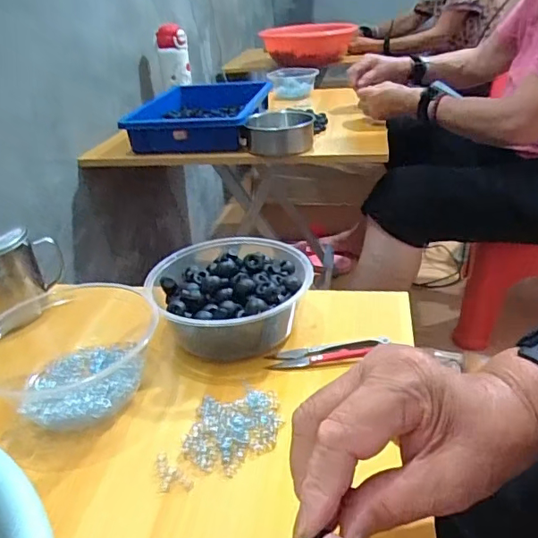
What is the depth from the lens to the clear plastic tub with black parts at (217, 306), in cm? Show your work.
Edges: (143, 285), (311, 285)
Actual size across the line of sight ≈ 15.1 cm
Size in pixels = 311 − 143 = 168 px
Focal length ≈ 520 px
Depth = focal length × actual size / size in pixels = 520 × 15.1 / 168 = 46.7 cm
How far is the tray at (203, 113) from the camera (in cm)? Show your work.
Edges: (120, 118), (255, 112)
Actual size across the line of sight ≈ 28.7 cm
Size in pixels = √((255 − 120)² + (118 − 112)²) = 135 px
Depth = focal length × actual size / size in pixels = 520 × 28.7 / 135 = 110.5 cm
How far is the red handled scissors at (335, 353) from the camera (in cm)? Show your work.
Edges: (266, 358), (389, 341)
Actual size across the line of sight ≈ 10.3 cm
Size in pixels = √((389 − 266)² + (358 − 341)²) = 124 px
Depth = focal length × actual size / size in pixels = 520 × 10.3 / 124 = 43.2 cm
